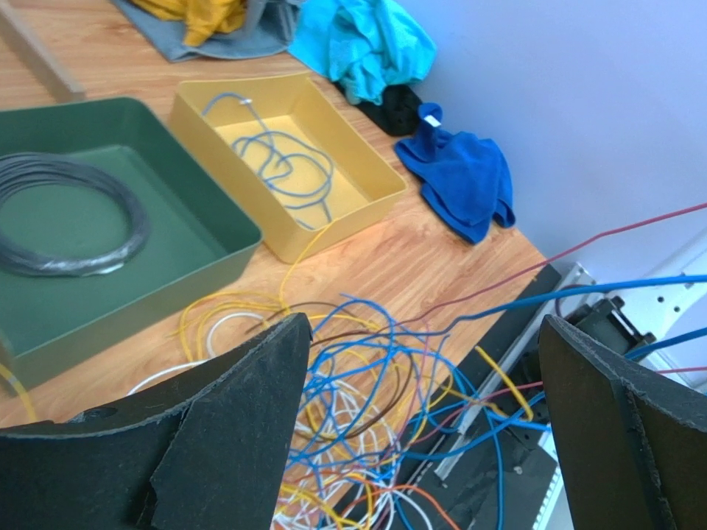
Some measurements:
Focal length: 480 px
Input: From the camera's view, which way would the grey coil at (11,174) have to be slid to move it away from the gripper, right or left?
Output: left
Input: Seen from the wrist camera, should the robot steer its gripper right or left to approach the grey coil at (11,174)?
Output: left
